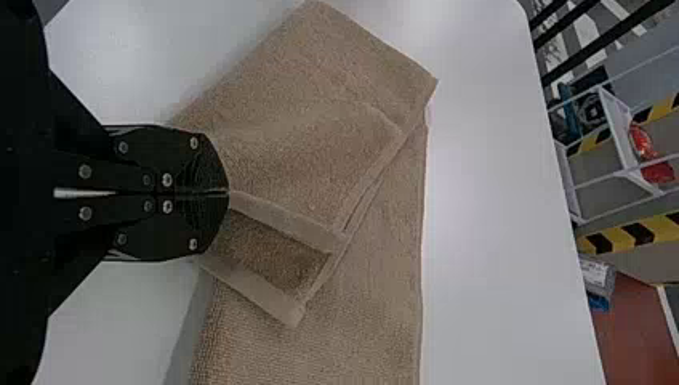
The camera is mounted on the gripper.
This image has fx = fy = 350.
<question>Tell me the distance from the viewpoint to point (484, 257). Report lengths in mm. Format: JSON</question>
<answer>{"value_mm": 368}</answer>
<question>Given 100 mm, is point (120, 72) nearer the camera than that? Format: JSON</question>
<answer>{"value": false}</answer>
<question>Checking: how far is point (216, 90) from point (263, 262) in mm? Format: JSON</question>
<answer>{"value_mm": 141}</answer>
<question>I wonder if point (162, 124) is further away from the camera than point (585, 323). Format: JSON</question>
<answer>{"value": false}</answer>
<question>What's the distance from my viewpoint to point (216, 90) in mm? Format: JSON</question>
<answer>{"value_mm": 275}</answer>
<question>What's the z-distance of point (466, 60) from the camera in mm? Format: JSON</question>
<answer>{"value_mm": 521}</answer>
